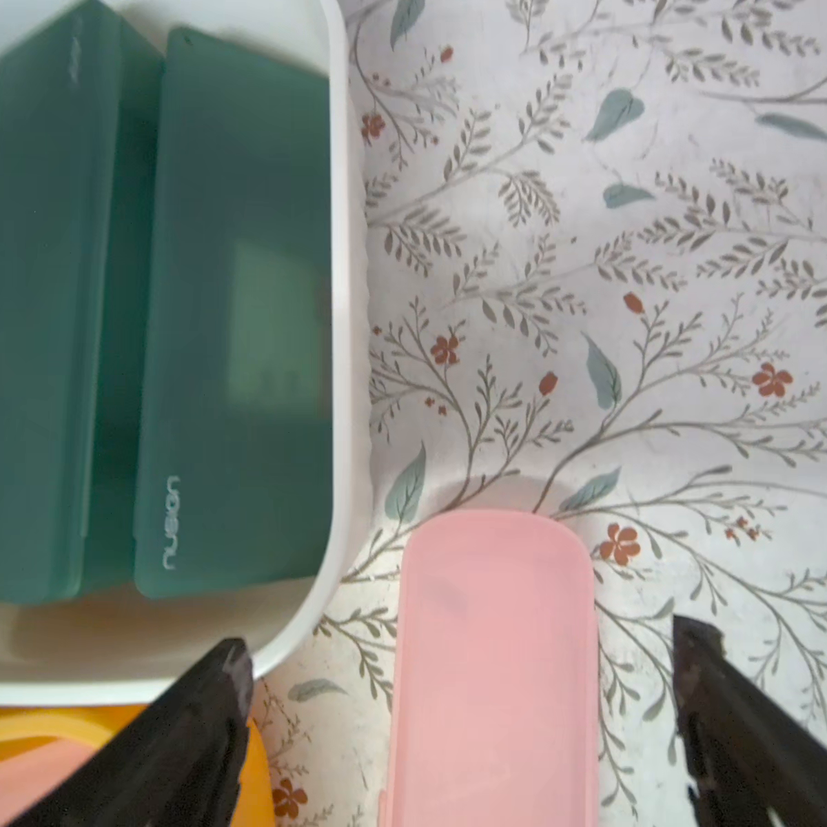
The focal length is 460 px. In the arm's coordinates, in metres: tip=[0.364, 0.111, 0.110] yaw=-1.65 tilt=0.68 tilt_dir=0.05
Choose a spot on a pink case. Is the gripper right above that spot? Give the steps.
Pink case: pixel (494, 688)
Spot straight below the gripper: (487, 594)
Offset right in the image ≈ 0.003 m
Offset up in the image ≈ -0.035 m
Image right, in the arm's axes = (cos(yaw), sin(yaw)) = (cos(-1.65), sin(-1.65)) = (-0.079, -0.997)
Image up, in the arm's axes = (-sin(yaw), cos(yaw)) = (0.997, -0.079)
Move = offset right * image right + offset up * image up = 0.003 * (-0.079, -0.997) + (-0.035) * (0.997, -0.079) = (-0.035, 0.000) m
Target = tip + move = (0.364, 0.111) + (-0.035, 0.000) = (0.329, 0.111) m
Distance to move = sqrt((-0.035)^2 + 0.000^2) = 0.035 m
Lined up (within 0.02 m)? 0.035 >= 0.02, so no
